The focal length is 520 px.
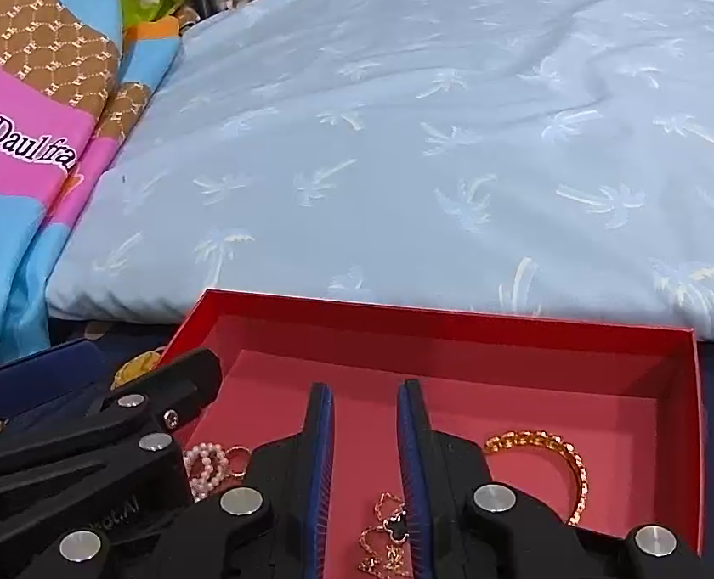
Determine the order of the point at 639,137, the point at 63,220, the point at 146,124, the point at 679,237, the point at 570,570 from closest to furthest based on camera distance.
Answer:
the point at 570,570 < the point at 679,237 < the point at 639,137 < the point at 63,220 < the point at 146,124

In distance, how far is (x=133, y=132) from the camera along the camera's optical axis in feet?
1.643

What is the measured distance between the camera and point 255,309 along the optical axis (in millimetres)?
269

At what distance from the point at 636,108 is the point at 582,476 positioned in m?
0.271

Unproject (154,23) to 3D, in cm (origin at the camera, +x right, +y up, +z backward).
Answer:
(-30.5, 39.4, -67.3)

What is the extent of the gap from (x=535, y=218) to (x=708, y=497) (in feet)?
0.552

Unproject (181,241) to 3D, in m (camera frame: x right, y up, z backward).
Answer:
(-0.116, 0.031, -0.333)

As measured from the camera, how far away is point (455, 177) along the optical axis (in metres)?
0.313

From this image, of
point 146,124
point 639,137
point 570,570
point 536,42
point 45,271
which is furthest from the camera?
point 146,124

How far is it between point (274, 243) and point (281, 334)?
0.207 ft

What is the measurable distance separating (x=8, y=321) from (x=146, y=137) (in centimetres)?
23.7

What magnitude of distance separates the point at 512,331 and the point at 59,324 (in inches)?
12.94

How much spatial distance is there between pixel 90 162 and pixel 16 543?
43.9 centimetres

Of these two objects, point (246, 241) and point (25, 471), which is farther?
point (246, 241)

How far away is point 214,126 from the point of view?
1.431 ft

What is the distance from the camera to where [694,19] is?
1.432 feet

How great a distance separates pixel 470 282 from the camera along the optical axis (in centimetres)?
25.0

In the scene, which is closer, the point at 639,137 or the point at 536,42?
the point at 639,137

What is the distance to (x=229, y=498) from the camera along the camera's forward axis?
7.9cm

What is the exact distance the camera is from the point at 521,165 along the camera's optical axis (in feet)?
1.003

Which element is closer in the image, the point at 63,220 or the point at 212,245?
the point at 212,245

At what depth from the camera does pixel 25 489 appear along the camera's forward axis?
0.078m

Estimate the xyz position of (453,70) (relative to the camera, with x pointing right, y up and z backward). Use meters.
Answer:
(0.084, 0.191, -0.427)
